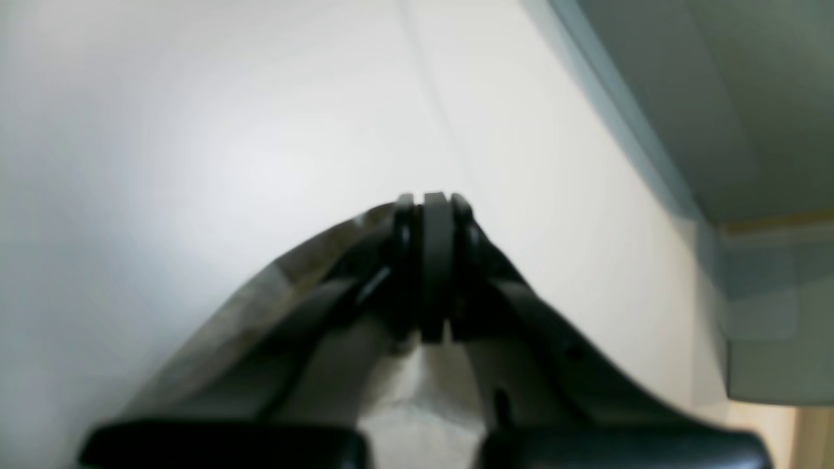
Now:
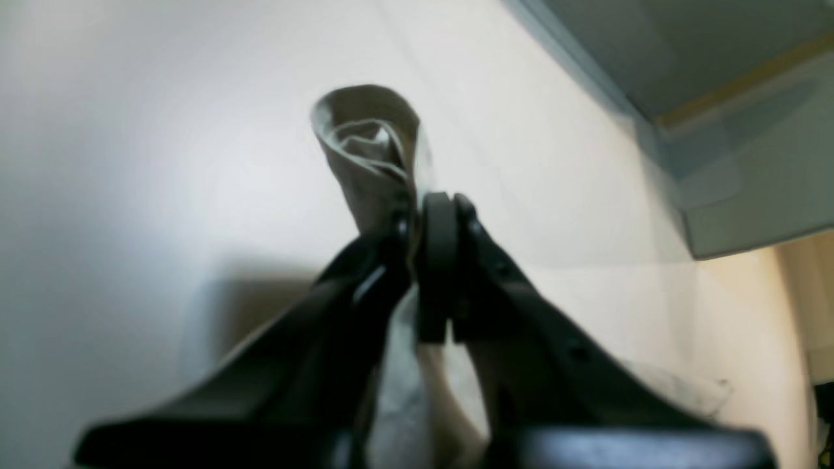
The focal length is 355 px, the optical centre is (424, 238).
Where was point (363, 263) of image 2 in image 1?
on the gripper
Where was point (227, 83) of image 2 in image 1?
[179, 219]
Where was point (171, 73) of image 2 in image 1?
[98, 208]
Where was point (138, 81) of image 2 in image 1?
[44, 224]
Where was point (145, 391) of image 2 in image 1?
out of view
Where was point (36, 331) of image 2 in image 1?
out of view
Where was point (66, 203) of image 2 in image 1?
out of view
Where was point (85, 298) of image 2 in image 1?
out of view
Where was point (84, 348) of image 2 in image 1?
out of view
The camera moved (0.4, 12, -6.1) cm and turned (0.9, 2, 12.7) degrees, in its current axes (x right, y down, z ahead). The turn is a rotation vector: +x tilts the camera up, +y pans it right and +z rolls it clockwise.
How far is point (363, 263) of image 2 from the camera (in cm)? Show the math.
Match in image 1: it moves with the camera, so can't triangulate
Depth ~ 8.8 cm
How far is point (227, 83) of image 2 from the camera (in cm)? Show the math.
Match in image 1: (179, 219)
Lens distortion: small
Without the rotation = (179, 219) rotated by (-0.9, -2, -12.7) degrees = (163, 281)
Shift in y = 281 - 83 = 198 px
Pixels from centre = 281 - 238 = 43 px
Depth = (focal length * move down - pixels from centre * move ahead) / shift = (355 * 12 - 43 * (-6.1)) / 198 = (4260 - (-262.3)) / 198 = 4522.3 / 198 = 22.8 cm
